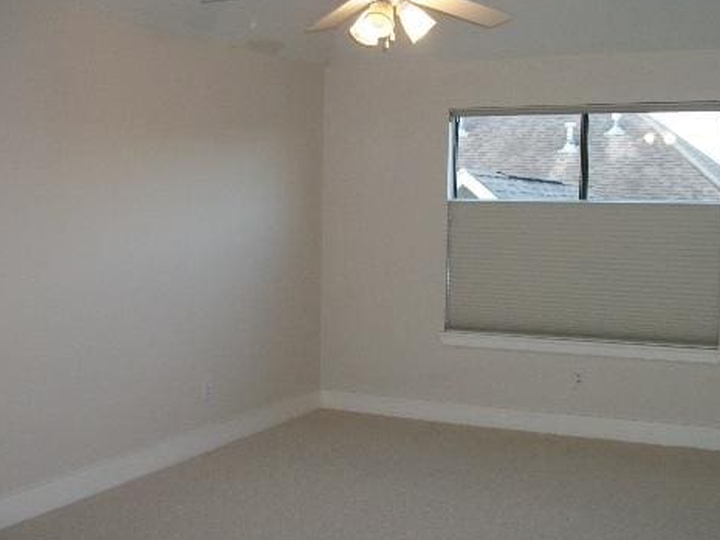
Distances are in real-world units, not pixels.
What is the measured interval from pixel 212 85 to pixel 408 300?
1.93 metres

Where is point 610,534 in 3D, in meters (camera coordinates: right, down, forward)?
(1.10, 1.16, 4.22)

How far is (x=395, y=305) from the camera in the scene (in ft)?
21.3

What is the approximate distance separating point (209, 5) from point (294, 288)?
2.02 m

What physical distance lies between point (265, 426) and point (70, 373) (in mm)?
1746

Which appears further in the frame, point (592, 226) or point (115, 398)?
point (592, 226)

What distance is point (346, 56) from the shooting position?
21.4ft

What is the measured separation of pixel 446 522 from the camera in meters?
4.39

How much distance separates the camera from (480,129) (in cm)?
633

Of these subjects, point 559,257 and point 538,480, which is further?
point 559,257

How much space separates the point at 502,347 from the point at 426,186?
3.82 ft

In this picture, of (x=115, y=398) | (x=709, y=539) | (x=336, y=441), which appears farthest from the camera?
(x=336, y=441)

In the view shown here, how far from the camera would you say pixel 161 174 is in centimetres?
519

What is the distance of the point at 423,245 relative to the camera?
641 centimetres

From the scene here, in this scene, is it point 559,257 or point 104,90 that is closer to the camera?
point 104,90

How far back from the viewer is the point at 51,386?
14.8ft

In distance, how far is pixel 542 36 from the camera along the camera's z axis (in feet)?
19.3

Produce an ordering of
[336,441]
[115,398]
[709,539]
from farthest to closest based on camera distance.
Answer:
[336,441] → [115,398] → [709,539]

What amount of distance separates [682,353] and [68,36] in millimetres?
3789

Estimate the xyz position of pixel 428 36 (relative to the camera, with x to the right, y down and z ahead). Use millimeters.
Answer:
(432, -1481, 6170)

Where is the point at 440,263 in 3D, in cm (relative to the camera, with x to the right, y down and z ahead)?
(53, -4, 637)

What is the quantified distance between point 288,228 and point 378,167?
2.43ft

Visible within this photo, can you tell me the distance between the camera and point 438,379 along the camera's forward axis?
6398mm
